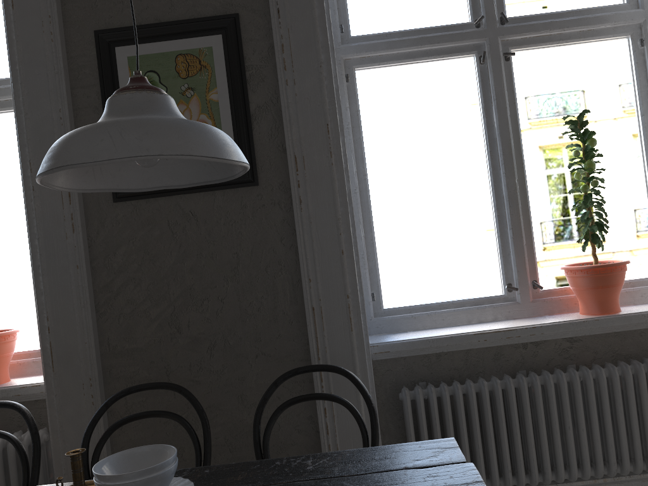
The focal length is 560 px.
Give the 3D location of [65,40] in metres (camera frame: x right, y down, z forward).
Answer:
(-1.01, -0.73, 2.01)

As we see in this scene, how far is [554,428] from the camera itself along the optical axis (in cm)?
209

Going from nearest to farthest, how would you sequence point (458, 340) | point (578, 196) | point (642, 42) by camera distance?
point (458, 340) < point (642, 42) < point (578, 196)

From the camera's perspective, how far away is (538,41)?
7.84 feet

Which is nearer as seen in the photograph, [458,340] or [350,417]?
[350,417]

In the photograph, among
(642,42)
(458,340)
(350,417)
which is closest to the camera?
(350,417)

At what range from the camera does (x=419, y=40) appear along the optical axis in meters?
2.37

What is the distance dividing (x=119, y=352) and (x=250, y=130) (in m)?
0.92

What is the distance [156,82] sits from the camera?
1998 millimetres

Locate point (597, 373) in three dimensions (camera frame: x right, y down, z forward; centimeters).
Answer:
(94, 49, 211)

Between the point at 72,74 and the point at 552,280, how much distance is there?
5.13 m

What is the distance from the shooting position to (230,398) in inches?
78.3

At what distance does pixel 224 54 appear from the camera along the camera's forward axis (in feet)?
6.54

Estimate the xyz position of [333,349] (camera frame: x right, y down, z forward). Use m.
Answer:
(-0.05, 0.37, 1.96)

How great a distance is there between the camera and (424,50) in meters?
2.40

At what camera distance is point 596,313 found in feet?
7.19

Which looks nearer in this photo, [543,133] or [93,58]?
[93,58]

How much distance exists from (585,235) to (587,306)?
0.94 feet

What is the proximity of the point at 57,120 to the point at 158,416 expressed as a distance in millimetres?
1088

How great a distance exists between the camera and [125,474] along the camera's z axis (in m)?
1.18

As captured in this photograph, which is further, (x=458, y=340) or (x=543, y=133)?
(x=543, y=133)

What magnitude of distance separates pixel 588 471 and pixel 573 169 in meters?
1.16

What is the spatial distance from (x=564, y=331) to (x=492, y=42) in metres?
1.23
